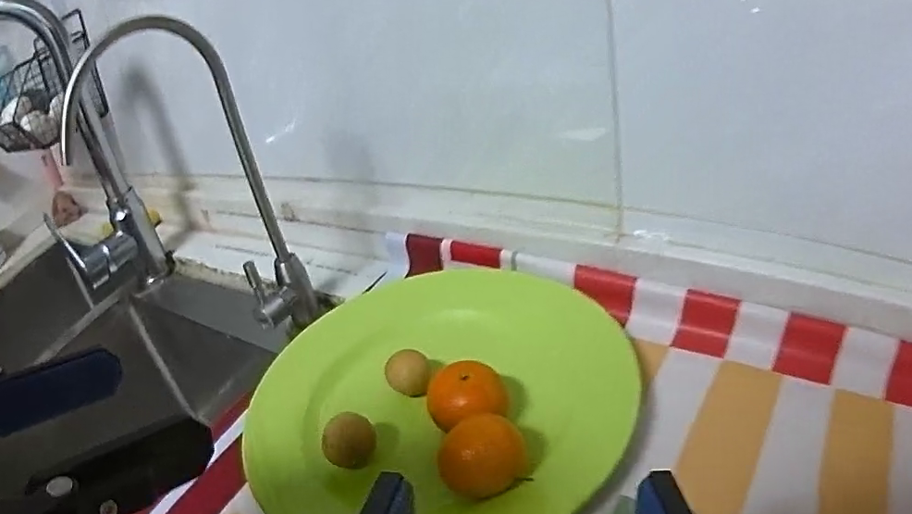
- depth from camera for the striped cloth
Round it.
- 24 cm
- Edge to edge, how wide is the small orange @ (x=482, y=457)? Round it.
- 4 cm
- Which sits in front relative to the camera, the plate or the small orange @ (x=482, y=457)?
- the small orange
